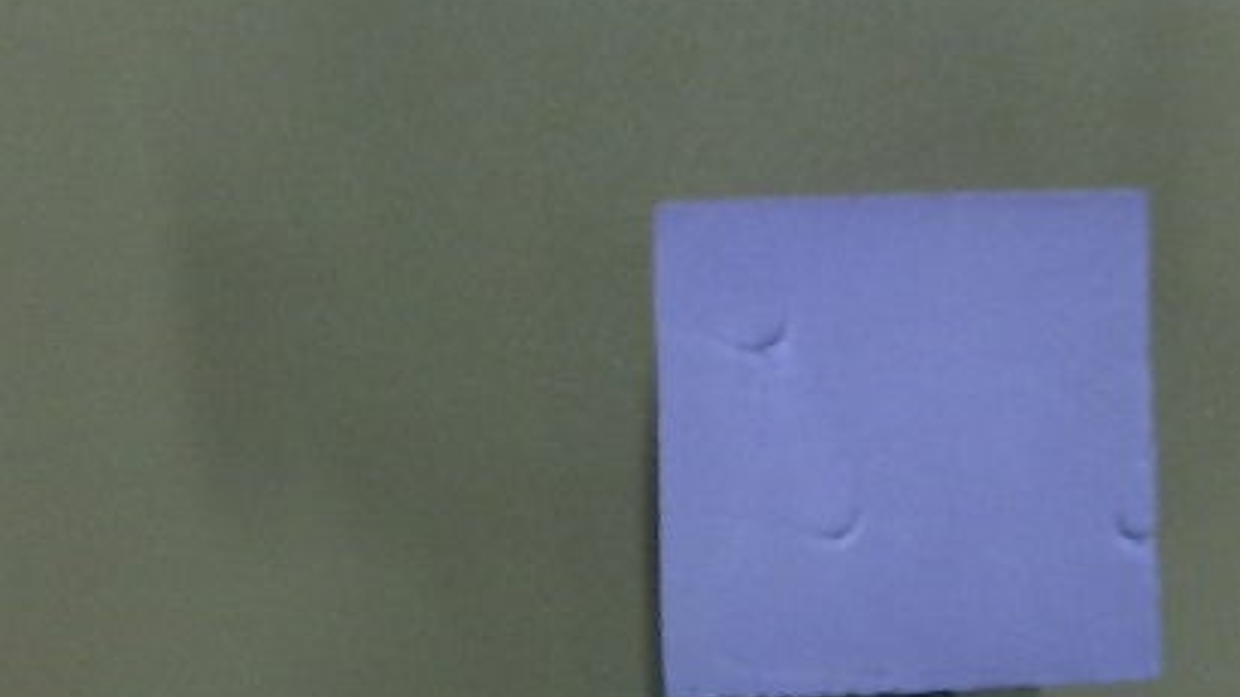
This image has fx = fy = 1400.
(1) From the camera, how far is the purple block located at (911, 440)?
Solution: about 16.9 centimeters
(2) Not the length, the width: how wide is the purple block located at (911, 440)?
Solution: about 6.0 centimeters
